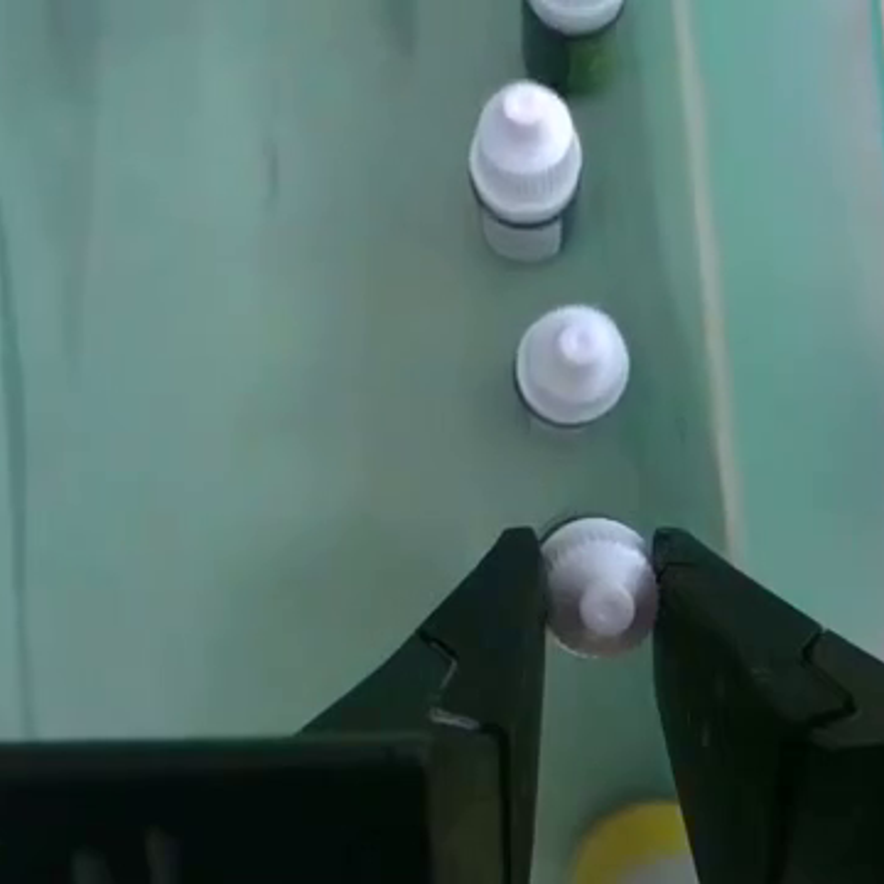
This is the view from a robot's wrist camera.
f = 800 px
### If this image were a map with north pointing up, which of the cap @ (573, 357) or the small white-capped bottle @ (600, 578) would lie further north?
the cap

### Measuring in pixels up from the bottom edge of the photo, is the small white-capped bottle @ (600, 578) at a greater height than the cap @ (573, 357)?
no

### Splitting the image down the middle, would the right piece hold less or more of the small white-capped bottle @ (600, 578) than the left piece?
more

